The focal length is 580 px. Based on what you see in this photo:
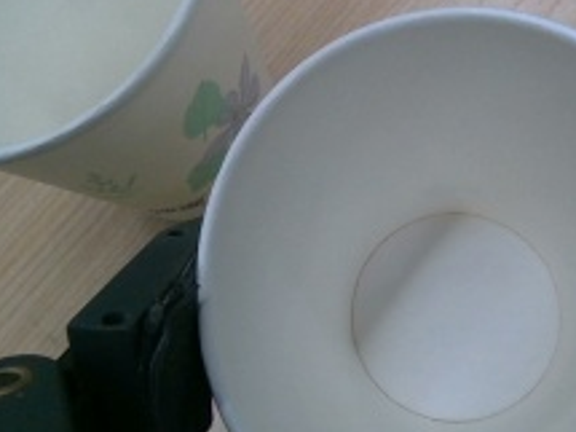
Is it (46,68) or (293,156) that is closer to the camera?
(293,156)

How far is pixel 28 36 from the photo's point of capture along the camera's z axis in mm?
152

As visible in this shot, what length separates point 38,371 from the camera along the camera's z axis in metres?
0.07

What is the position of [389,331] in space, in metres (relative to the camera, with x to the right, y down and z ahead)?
(0.024, 0.028, 0.136)

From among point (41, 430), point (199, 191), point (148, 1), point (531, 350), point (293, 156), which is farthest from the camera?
point (148, 1)

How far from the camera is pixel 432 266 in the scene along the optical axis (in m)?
0.14

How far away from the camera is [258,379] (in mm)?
88

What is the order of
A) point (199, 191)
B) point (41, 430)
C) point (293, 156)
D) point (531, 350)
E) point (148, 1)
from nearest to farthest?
point (41, 430)
point (293, 156)
point (531, 350)
point (199, 191)
point (148, 1)

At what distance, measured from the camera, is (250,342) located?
90mm

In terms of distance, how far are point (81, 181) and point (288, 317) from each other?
4.5 centimetres

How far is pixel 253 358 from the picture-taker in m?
0.09

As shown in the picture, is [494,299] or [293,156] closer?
[293,156]

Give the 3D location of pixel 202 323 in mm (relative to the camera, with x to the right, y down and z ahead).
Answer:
(-12, 15, 84)

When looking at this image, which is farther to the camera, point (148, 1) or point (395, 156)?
point (148, 1)

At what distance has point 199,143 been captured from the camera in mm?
120

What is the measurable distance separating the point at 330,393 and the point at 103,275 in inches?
3.72

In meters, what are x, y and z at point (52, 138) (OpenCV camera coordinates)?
(-0.034, -0.011, 0.092)

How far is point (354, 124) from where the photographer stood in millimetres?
97

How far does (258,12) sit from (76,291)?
0.324ft

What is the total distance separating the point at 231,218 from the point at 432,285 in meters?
0.07

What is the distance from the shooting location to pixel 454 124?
0.330ft

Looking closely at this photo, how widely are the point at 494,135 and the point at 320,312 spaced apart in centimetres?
4.9

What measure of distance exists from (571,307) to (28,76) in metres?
0.14
